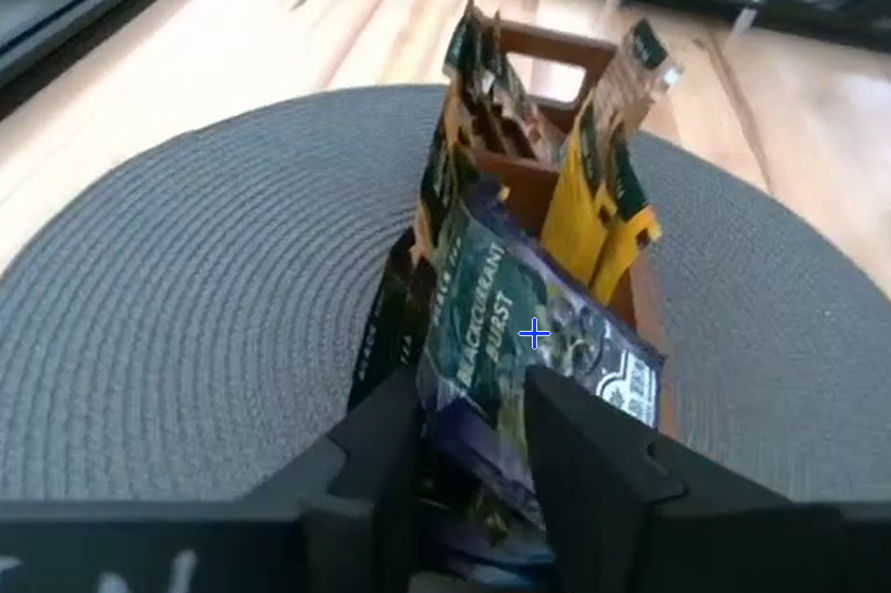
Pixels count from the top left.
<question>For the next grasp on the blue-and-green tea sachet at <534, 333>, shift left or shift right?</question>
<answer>Right.</answer>
